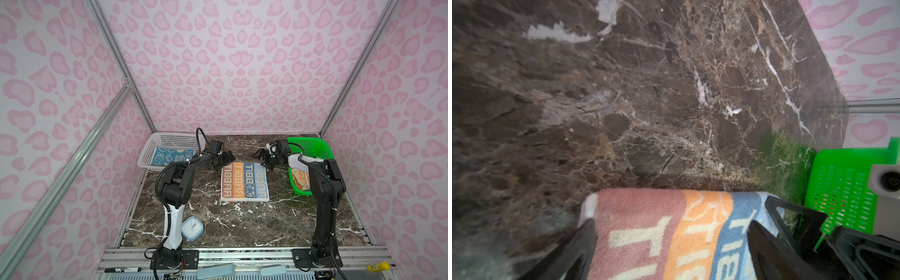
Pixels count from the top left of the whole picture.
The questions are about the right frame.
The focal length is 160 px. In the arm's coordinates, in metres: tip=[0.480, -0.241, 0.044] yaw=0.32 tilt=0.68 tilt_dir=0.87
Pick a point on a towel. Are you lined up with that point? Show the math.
Towel: at (645, 230)
Where the gripper would land, going straight down: (651, 213)
Offset right in the image ≈ -0.004 m
Offset up in the image ≈ -0.011 m
Image right, in the arm's axes = (cos(yaw), sin(yaw)) = (cos(0.32), sin(0.32)) = (0.949, 0.315)
Image up, in the arm's axes = (-sin(yaw), cos(yaw)) = (-0.315, 0.949)
Move = offset right × image right + offset up × image up = -0.004 × (0.949, 0.315) + (-0.011) × (-0.315, 0.949) = (0.000, -0.012) m
Target = tip + move = (0.480, -0.241) + (0.000, -0.012) = (0.480, -0.253) m
Distance to move = √(0.000² + (-0.012)²) = 0.012 m
Lined up (within 0.02 m)? 0.012 < 0.02, so yes
